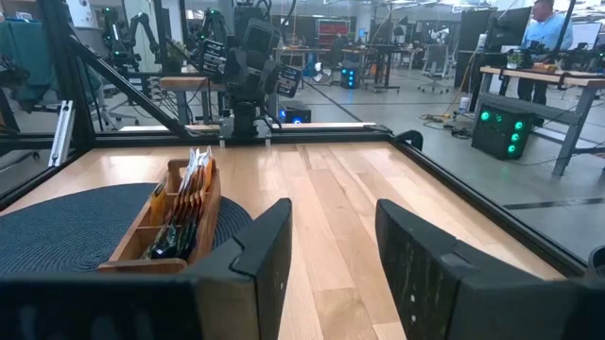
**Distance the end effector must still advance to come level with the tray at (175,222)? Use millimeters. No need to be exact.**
189 mm

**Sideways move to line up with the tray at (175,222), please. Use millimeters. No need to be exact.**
left 148 mm

